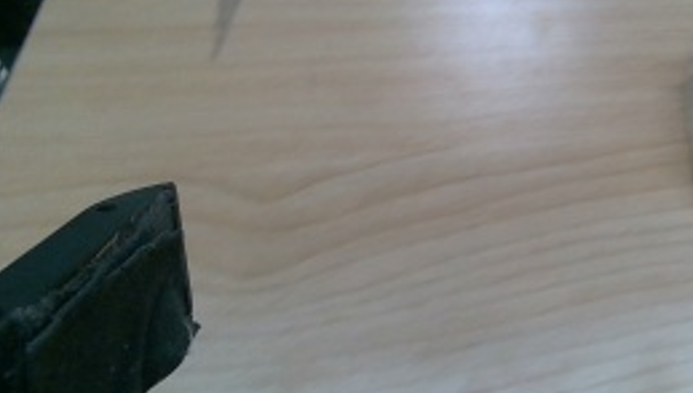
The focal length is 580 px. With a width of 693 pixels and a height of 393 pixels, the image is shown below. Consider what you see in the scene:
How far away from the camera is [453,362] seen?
13.9 cm

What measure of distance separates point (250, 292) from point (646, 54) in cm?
15.9

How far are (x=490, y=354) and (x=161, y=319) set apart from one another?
0.084 m

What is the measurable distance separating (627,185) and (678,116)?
0.038m

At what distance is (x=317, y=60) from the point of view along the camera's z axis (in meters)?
0.210

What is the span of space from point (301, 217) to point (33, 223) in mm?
77

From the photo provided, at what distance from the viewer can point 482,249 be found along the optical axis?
0.157m

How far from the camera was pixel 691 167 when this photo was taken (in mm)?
167

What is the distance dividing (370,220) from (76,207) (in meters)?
0.086

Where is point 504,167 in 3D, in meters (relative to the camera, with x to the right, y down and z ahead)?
(0.048, -0.009, 0.173)

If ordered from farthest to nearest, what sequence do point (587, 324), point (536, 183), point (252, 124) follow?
point (252, 124) → point (536, 183) → point (587, 324)

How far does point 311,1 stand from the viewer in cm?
23.1

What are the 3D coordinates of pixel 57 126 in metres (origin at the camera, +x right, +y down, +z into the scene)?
(-0.093, -0.023, 0.199)

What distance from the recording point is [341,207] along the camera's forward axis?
0.558ft

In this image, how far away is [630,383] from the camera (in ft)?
0.430

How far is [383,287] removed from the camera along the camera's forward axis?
15.3cm

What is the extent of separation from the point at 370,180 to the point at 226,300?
54 millimetres

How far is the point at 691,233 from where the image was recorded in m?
0.153

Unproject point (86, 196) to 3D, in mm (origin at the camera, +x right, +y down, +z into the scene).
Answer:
(-76, 0, 181)

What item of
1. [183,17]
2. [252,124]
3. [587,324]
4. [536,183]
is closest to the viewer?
[587,324]

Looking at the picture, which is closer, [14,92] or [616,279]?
[616,279]

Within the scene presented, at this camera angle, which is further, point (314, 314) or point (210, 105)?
point (210, 105)

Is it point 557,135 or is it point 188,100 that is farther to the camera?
point 188,100
